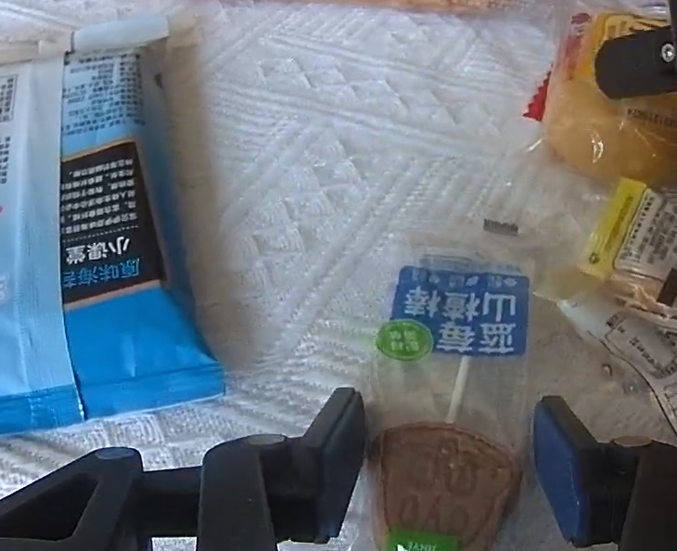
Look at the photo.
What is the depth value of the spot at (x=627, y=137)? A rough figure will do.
7 inches
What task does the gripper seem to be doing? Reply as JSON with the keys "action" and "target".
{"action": "picking up", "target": "clear-wrapped snack on a stick"}
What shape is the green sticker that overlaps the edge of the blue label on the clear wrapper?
The green sticker is oval.
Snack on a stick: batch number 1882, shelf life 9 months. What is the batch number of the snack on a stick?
1882
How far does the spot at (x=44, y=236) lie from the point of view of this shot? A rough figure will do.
7 inches
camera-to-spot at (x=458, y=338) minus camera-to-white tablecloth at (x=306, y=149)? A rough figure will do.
-3 inches
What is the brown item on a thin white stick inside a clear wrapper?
A snack on a stick
